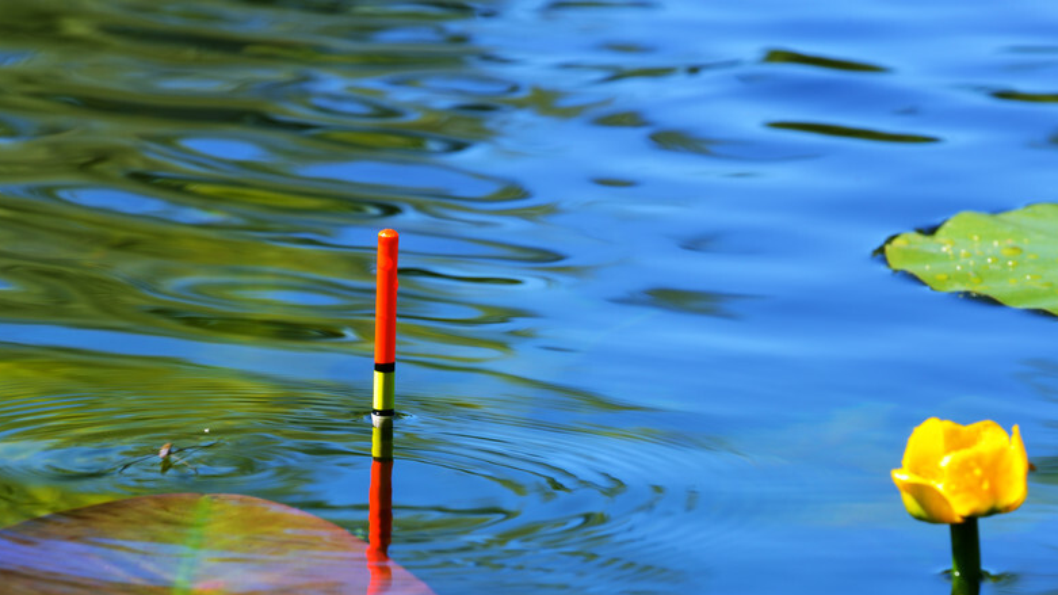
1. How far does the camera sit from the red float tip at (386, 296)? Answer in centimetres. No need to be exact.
Approximately 69 centimetres.
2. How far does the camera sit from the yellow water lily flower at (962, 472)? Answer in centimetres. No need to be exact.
Approximately 60 centimetres.
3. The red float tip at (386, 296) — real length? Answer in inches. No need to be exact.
Approximately 2 inches.
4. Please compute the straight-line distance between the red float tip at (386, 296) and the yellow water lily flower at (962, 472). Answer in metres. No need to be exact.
That's roughly 0.20 metres.
